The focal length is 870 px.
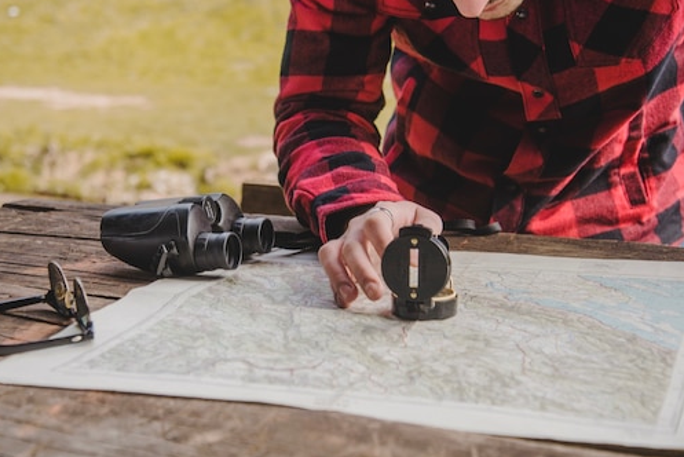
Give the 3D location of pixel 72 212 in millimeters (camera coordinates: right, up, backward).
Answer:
(-386, 23, -1243)

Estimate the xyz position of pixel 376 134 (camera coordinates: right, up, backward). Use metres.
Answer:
(0.05, 0.13, -1.19)

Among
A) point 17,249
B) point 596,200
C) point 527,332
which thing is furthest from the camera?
point 596,200

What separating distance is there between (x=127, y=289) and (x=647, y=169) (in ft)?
2.62

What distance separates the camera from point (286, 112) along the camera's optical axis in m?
1.18

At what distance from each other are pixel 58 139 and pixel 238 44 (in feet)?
5.68

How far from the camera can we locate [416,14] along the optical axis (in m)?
1.11

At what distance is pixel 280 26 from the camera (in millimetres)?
5767

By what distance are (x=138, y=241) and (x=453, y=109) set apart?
0.54 meters

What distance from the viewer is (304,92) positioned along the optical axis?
1169mm

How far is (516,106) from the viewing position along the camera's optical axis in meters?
1.20

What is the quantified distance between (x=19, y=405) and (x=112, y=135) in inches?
154

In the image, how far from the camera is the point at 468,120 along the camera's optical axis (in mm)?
1241

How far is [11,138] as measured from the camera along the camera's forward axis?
436 cm

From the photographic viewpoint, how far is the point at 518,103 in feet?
3.92

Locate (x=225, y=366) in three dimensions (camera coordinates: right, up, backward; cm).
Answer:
(-9, -10, -64)

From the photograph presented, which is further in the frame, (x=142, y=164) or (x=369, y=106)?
(x=142, y=164)

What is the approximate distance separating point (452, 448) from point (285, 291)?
0.36m

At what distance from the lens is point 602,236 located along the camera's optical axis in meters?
1.27

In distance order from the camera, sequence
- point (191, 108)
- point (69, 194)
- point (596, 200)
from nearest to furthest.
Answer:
point (596, 200), point (69, 194), point (191, 108)

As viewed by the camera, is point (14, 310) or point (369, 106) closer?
point (14, 310)

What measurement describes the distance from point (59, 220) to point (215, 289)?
442 mm

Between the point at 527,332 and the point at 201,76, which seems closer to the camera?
the point at 527,332
